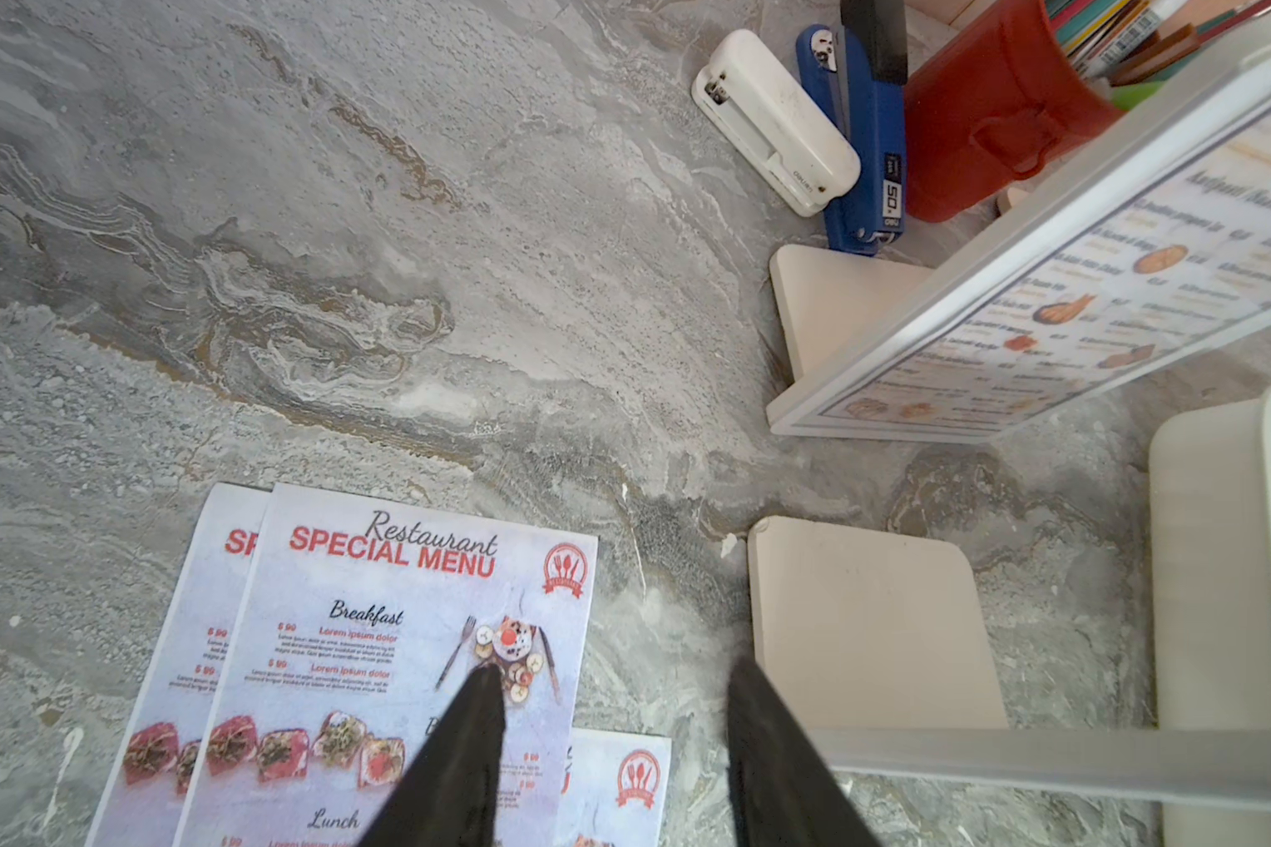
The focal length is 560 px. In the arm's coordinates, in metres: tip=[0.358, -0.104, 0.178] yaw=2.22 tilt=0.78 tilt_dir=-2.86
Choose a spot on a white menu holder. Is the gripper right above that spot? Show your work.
White menu holder: pixel (1246, 199)
Where the gripper would land: (489, 586)
Offset right in the image ~ 0.197 m
Offset up in the image ~ 0.113 m
Image right, in the arm's axes = (cos(yaw), sin(yaw)) = (cos(2.22), sin(2.22)) = (-0.605, 0.797)
Image up, in the arm's axes = (-sin(yaw), cos(yaw)) = (-0.797, -0.605)
Move = offset right * image right + offset up * image up = 0.197 * (-0.605, 0.797) + 0.113 * (-0.797, -0.605) = (-0.209, 0.089) m
Goal = tip + move = (0.358, -0.104) + (-0.209, 0.089) = (0.149, -0.015) m
Length of the move = sqrt((-0.209)**2 + 0.089**2) = 0.227 m
Lined up (within 0.02 m)? 0.227 >= 0.02, so no
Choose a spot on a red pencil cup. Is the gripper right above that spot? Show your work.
Red pencil cup: pixel (1002, 105)
Where the gripper would land: (489, 586)
Offset right in the image ~ 0.243 m
Offset up in the image ~ 0.222 m
Image right, in the arm's axes = (cos(yaw), sin(yaw)) = (cos(2.22), sin(2.22)) = (-0.605, 0.797)
Image up, in the arm's axes = (-sin(yaw), cos(yaw)) = (-0.797, -0.605)
Move = offset right * image right + offset up * image up = 0.243 * (-0.605, 0.797) + 0.222 * (-0.797, -0.605) = (-0.324, 0.059) m
Goal = tip + move = (0.358, -0.104) + (-0.324, 0.059) = (0.034, -0.045) m
Length of the move = sqrt((-0.324)**2 + 0.059**2) = 0.329 m
Lined up (within 0.02 m)? 0.329 >= 0.02, so no
